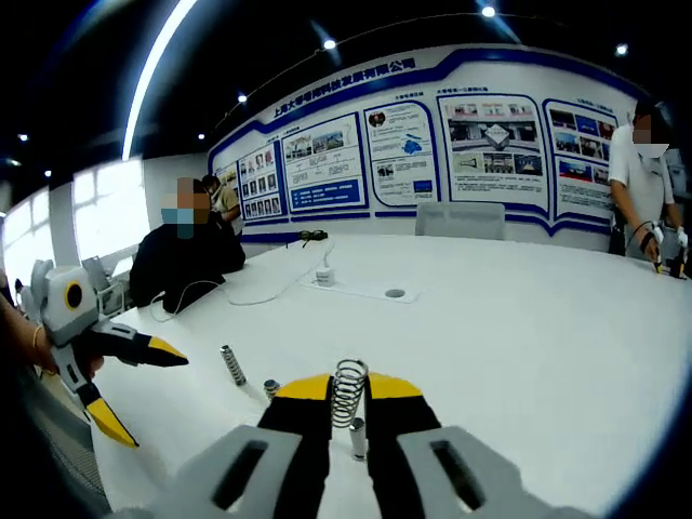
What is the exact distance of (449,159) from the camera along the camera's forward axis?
1737mm

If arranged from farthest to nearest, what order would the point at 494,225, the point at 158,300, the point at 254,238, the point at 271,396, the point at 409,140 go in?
the point at 254,238 > the point at 409,140 > the point at 494,225 > the point at 158,300 > the point at 271,396

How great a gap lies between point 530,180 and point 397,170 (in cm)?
128.4

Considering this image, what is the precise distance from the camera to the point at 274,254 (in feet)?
3.026

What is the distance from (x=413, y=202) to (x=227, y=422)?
2.185m

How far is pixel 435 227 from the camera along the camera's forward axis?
1015mm

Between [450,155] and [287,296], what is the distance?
192.7 cm

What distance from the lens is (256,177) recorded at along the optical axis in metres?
3.112

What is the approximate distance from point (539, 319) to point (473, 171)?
1832 millimetres

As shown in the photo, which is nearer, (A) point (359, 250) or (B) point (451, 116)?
(A) point (359, 250)

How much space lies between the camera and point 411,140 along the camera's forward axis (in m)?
1.849

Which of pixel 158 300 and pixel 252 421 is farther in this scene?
pixel 158 300

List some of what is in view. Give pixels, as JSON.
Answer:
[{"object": "coiled steel spring", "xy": [347, 391]}]

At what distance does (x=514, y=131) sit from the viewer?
4.283 ft

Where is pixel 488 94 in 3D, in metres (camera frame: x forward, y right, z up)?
(1.284, 1.220, 1.528)

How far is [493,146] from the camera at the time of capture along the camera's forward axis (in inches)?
57.95

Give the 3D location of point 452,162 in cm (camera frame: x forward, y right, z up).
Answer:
(173.2, 91.5, 93.6)

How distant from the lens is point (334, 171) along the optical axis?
2407 millimetres
